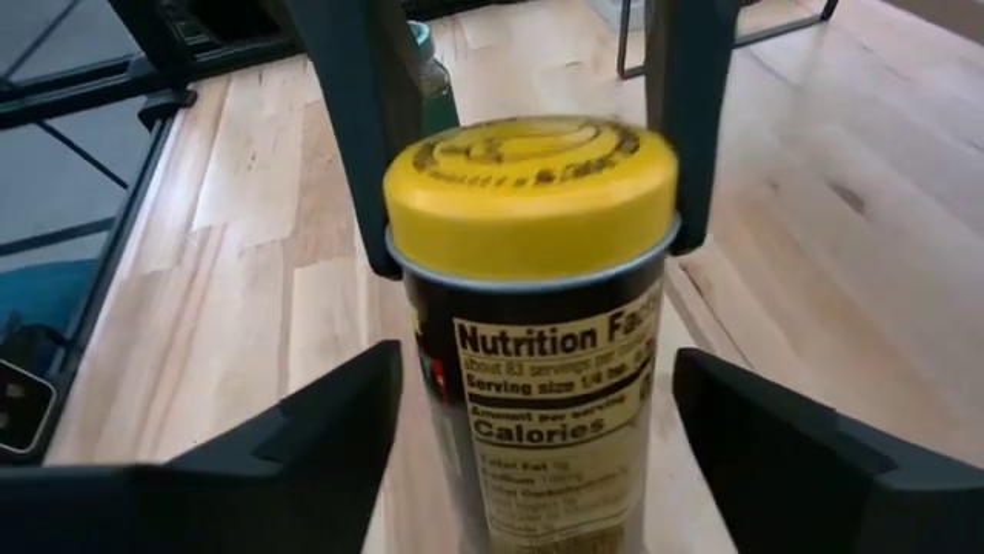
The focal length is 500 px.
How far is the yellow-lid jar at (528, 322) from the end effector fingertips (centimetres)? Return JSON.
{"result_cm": 4}
